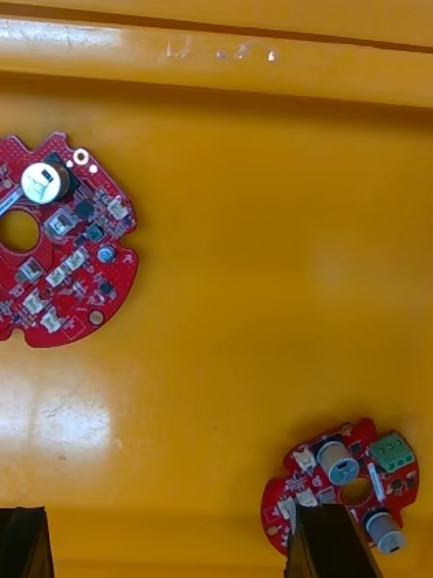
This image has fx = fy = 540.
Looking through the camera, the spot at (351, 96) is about 6 inches away.
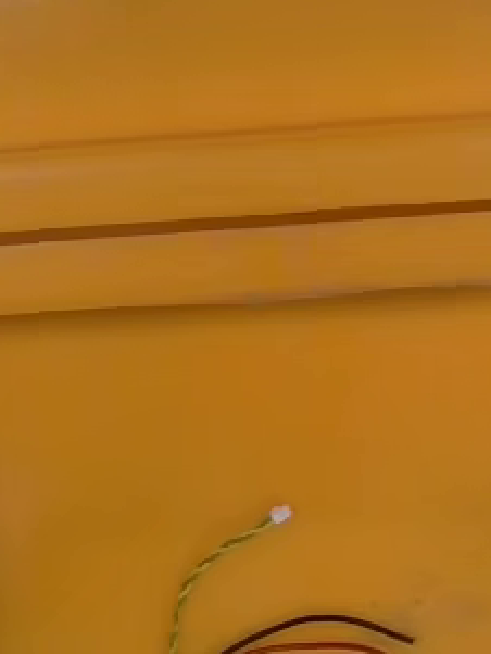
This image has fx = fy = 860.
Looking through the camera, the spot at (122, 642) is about 11 inches away.
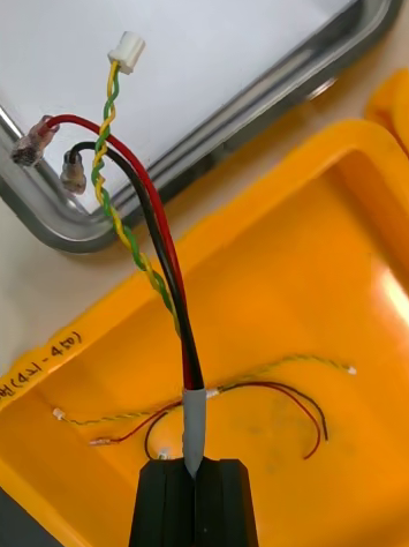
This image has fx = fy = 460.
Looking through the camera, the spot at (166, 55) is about 11 inches away.
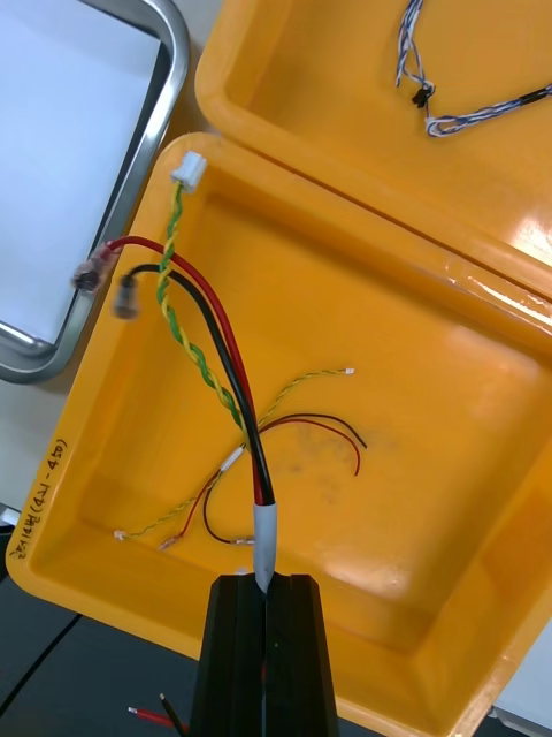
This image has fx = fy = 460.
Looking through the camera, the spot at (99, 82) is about 11 inches away.
